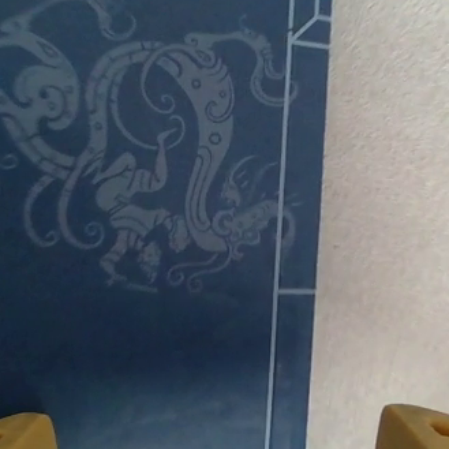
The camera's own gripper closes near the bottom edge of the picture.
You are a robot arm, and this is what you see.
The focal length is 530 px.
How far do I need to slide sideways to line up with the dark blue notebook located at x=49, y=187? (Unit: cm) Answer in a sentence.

Relative to the jaws, the side-to-side position of the dark blue notebook located at x=49, y=187 is 2.8 cm left.

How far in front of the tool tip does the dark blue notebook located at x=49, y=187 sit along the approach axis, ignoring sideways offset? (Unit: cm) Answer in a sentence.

The dark blue notebook located at x=49, y=187 lies ahead of the gripper tips, along the gripper axis, by 1.6 cm.

